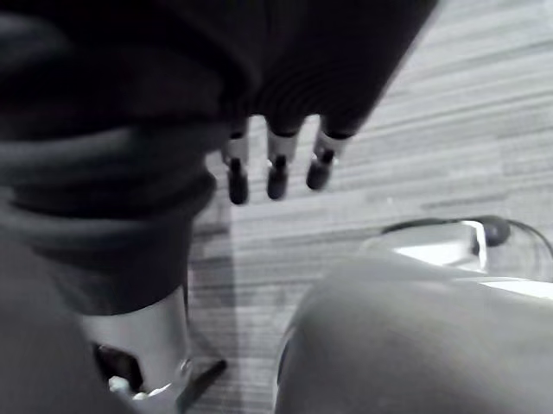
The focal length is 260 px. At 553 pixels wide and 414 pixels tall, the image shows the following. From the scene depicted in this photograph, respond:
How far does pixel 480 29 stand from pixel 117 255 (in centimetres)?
76.9

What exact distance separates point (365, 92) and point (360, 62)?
0.051 feet

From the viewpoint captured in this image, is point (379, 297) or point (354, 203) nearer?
point (379, 297)

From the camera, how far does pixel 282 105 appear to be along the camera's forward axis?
76 millimetres

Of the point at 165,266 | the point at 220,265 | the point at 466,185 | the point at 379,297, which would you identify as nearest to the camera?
the point at 165,266

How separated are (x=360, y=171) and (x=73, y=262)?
1.852 ft

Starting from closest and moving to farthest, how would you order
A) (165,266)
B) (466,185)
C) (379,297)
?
(165,266), (379,297), (466,185)

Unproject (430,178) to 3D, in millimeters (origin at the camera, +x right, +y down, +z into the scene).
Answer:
(317, -72, 514)

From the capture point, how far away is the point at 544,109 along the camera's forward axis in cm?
46.8

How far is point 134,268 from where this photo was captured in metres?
0.065

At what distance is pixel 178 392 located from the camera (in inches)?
4.31

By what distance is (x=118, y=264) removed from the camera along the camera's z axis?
6.2 cm

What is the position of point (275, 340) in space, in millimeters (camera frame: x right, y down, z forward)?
(12, 275, 571)

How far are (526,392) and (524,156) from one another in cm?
58.3

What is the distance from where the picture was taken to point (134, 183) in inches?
2.04

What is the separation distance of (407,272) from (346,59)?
10.3 centimetres

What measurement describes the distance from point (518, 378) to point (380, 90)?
95 mm

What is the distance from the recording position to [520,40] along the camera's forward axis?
498mm

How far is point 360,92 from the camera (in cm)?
7.8

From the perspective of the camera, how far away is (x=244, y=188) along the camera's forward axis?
0.159 m

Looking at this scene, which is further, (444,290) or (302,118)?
(444,290)

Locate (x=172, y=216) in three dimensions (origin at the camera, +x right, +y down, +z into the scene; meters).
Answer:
(-0.023, 0.000, 0.060)

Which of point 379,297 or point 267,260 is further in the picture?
point 267,260
